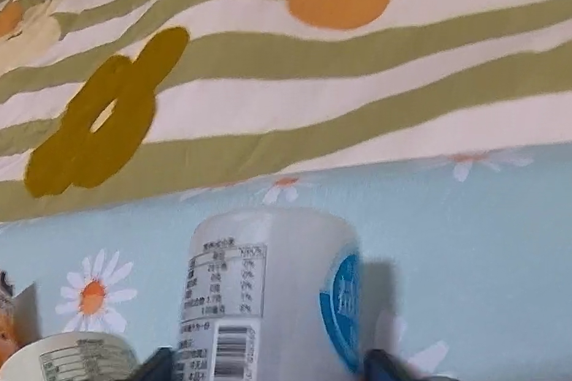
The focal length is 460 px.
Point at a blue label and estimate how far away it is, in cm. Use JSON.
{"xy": [347, 307], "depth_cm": 12.4}
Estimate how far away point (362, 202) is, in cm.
18.7
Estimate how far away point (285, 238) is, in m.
0.125
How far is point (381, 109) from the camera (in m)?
0.383
